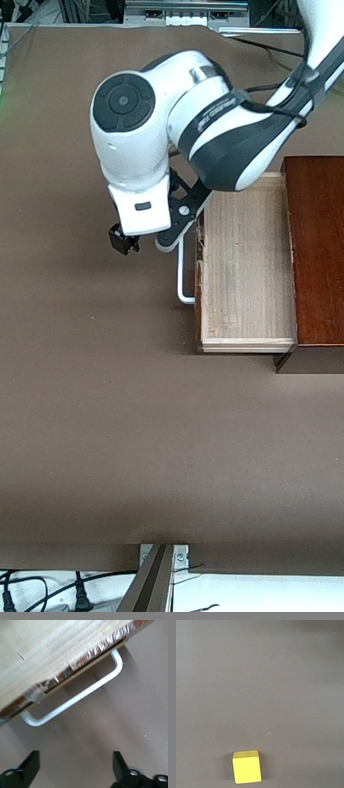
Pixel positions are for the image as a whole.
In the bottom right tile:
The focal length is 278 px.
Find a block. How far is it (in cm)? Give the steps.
Location: (247, 768)
Edge pixels: (232, 768), (260, 765)
Apparent size = sqrt((260 - 232)^2 + (768 - 765)^2) = 28 px
Real size ≈ 5.2 cm
Distance from the camera = focal length * real size / apparent size = 278 * 5.2 / 28 = 51.6 cm
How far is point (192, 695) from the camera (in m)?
0.550
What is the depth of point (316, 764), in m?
0.559
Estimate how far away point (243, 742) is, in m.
0.559
